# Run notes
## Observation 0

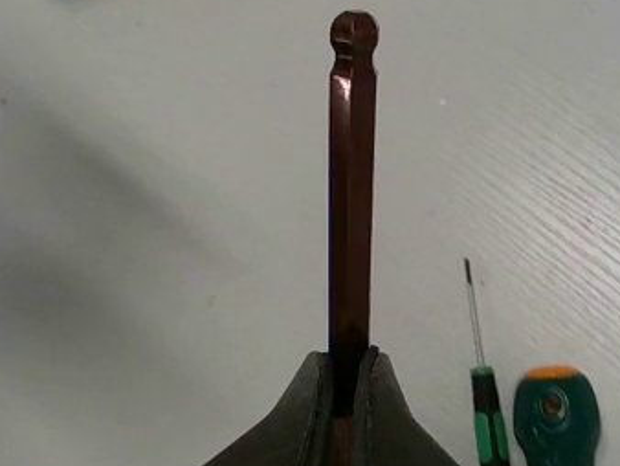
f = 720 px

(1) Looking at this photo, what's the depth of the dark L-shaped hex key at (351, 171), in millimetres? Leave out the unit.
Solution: 125
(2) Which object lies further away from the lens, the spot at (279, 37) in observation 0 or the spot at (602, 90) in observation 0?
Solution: spot at (279, 37) in observation 0
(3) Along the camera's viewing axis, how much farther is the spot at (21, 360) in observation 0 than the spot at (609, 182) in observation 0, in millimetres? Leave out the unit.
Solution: 111
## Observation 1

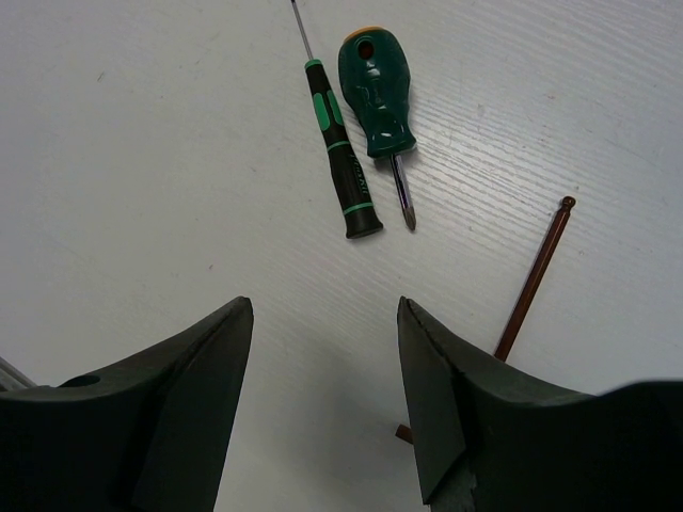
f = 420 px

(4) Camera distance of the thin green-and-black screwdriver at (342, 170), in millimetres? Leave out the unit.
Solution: 213
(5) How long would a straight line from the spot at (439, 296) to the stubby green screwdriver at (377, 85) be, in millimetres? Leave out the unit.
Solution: 108
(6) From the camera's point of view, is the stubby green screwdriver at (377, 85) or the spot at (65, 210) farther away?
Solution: spot at (65, 210)
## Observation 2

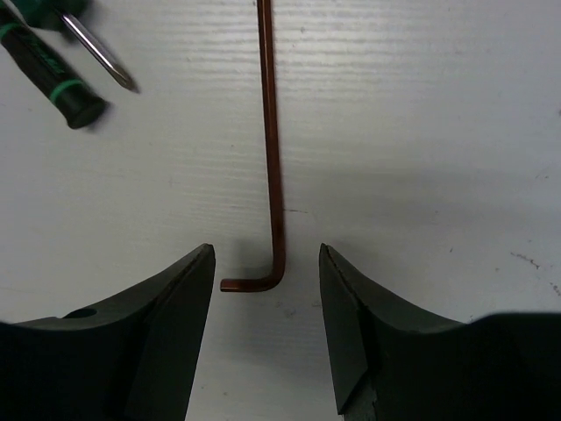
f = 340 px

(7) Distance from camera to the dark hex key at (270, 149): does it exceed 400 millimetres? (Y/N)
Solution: N.
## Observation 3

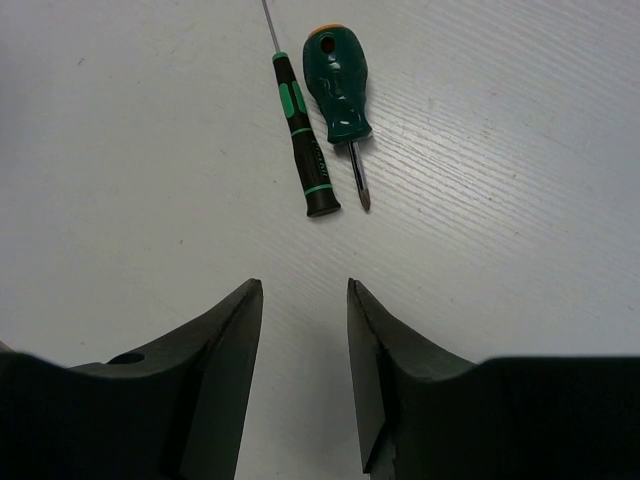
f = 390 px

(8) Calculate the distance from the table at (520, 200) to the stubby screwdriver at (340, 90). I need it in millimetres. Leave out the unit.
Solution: 113
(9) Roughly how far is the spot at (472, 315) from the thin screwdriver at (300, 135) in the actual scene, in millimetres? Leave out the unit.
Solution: 139
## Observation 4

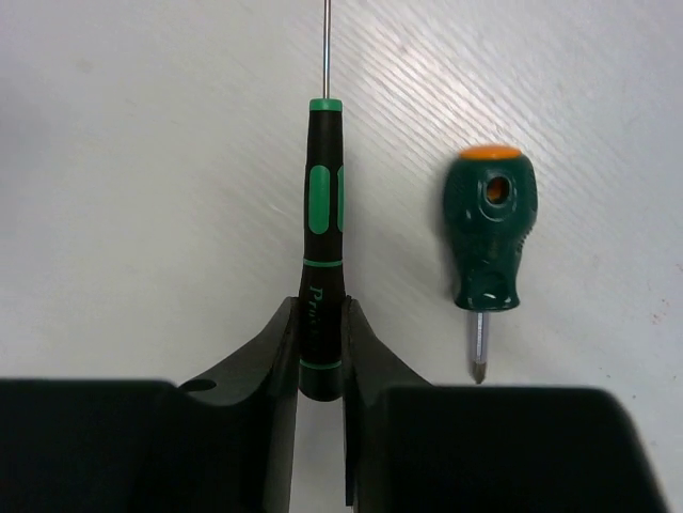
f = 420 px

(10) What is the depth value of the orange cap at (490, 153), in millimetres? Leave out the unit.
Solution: 140
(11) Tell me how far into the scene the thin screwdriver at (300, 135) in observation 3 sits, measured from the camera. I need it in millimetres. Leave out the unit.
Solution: 221
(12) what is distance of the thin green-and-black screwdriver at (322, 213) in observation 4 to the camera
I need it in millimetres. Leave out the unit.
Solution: 130
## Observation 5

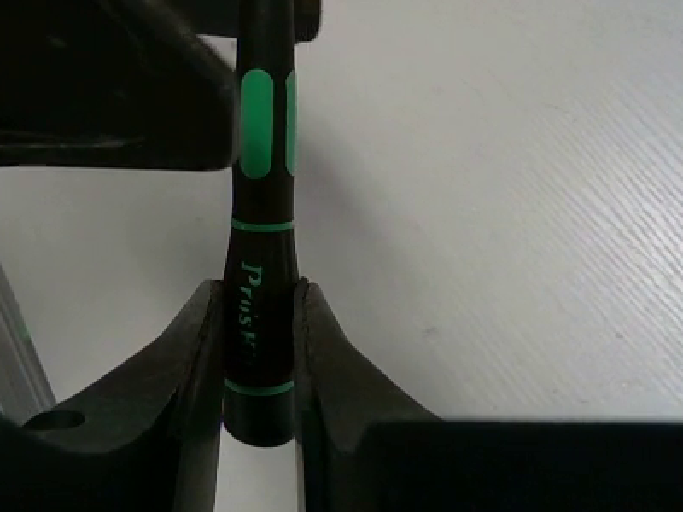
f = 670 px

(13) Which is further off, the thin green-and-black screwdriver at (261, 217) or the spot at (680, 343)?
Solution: spot at (680, 343)
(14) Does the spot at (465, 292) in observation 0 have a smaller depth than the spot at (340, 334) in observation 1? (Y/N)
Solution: N.
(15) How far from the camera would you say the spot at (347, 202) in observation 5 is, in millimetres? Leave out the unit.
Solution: 338
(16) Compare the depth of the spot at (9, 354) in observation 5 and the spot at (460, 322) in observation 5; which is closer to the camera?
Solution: spot at (460, 322) in observation 5
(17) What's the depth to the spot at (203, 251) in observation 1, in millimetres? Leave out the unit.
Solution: 249
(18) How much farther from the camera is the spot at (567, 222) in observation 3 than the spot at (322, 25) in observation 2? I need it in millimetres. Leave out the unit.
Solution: 59
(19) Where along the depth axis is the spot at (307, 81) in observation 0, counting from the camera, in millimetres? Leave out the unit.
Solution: 380
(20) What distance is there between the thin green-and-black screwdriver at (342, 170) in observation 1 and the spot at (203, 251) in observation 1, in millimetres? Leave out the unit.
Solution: 99
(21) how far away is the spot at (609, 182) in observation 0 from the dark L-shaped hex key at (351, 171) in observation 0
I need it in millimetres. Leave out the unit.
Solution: 218
